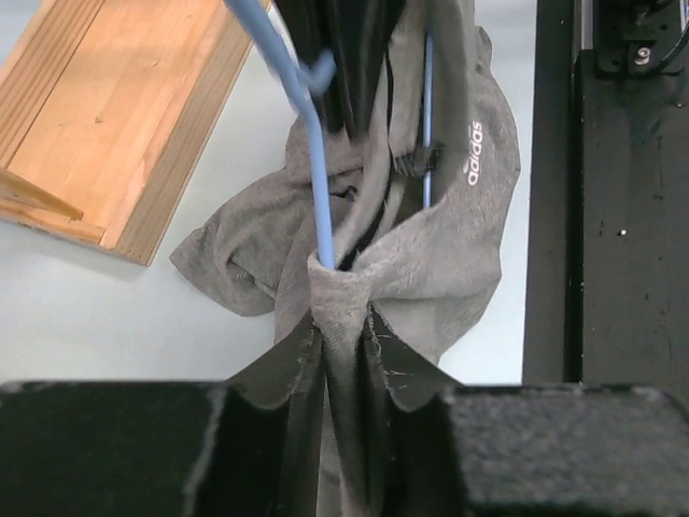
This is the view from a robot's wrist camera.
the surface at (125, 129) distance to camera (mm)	455
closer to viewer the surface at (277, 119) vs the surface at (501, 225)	surface at (501, 225)
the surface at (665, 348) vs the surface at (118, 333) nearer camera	surface at (665, 348)
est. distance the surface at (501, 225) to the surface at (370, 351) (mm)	269
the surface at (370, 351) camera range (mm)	98
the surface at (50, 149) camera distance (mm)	463
